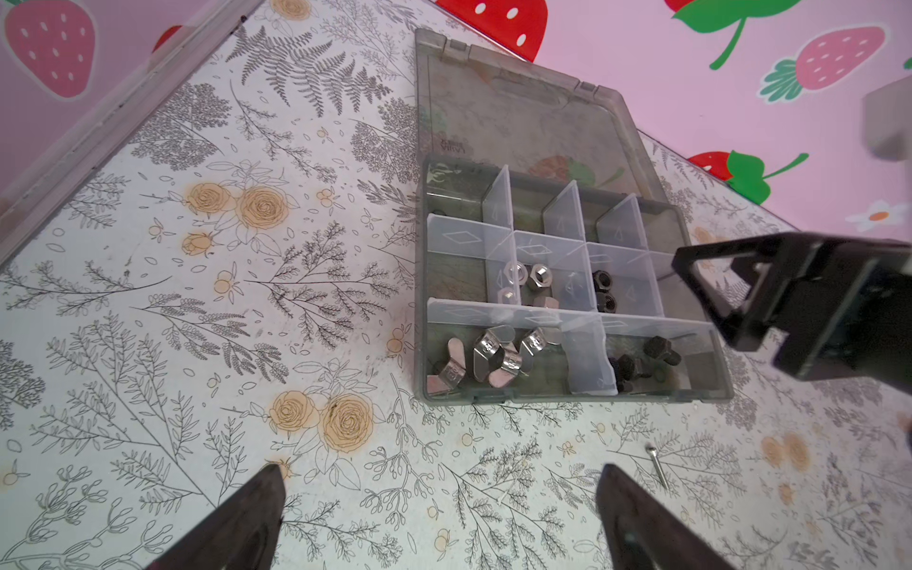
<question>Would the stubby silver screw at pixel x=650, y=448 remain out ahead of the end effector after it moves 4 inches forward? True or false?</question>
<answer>true</answer>
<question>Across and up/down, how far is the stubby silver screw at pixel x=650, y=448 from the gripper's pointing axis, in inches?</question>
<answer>7.7 inches right and 6.7 inches down</answer>
